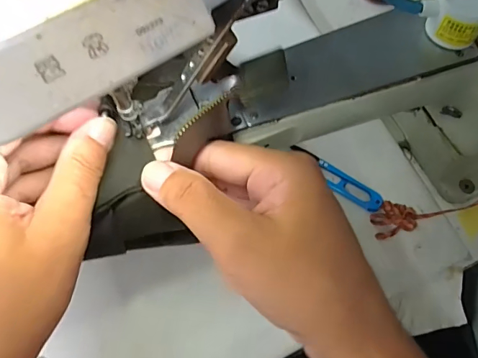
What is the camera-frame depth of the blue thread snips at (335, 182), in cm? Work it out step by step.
Edges: (290, 148), (383, 204)
Actual span parallel to the image plane ≈ 9.9 cm
Span in the image = √((383 − 290)² + (204 − 148)²) = 109 px
Focal length ≈ 410 px
Depth = focal length × actual span / span in the image = 410 × 9.9 / 109 = 37.2 cm
